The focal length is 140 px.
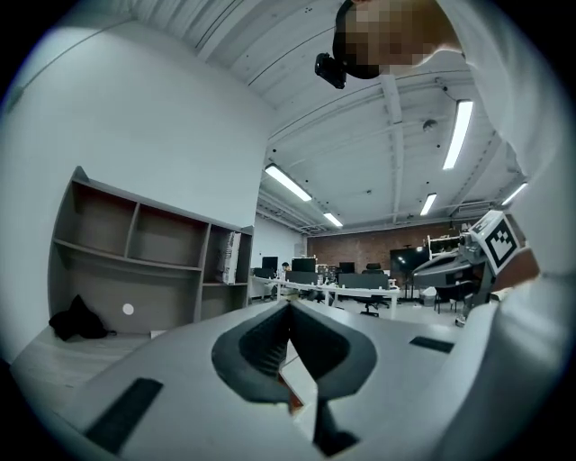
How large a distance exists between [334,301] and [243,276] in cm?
281.4

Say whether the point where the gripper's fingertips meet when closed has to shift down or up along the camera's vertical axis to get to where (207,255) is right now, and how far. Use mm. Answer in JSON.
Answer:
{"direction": "down", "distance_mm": 72}

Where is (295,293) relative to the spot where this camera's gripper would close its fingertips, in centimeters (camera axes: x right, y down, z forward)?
(23.1, 155.9, 327.2)

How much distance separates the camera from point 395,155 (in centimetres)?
164.8

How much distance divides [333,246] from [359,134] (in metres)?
4.62

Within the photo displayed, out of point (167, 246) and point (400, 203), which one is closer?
point (167, 246)

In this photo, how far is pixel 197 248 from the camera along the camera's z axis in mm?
627

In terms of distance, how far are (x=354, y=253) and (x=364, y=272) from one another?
2.25 metres

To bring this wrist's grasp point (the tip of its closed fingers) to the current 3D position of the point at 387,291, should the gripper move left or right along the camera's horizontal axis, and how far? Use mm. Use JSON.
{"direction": "right", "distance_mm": 1548}

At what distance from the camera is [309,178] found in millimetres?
2818

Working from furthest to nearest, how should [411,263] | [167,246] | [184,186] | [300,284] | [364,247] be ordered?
[364,247] > [411,263] > [300,284] > [184,186] > [167,246]

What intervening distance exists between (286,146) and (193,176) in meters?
1.82

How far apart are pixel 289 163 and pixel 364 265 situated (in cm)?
458.8

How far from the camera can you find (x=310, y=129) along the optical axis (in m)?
1.66

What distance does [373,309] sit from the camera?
119.20 inches

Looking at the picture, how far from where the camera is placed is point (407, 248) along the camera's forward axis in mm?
4006

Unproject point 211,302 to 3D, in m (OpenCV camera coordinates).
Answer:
(-0.412, 0.389, 0.637)

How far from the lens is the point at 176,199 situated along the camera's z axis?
0.56m

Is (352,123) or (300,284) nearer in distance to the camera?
(352,123)

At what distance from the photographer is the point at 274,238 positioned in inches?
197.91

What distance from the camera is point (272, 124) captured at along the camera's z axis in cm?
162.5

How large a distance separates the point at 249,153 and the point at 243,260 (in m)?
0.83

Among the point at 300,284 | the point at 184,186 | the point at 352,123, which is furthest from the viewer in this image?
the point at 300,284

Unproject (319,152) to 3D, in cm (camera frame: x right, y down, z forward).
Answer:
(55.4, -131.8, 203.4)

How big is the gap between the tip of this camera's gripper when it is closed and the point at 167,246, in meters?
0.69

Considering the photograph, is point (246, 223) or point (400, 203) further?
point (400, 203)

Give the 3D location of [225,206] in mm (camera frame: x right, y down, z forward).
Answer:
(-375, -155, 785)
